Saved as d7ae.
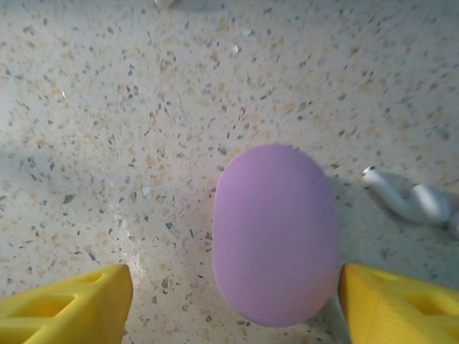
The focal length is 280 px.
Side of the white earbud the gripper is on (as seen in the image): left
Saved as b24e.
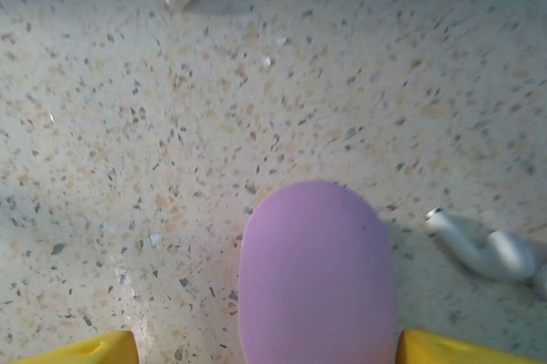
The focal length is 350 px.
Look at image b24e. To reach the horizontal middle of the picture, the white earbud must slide left.
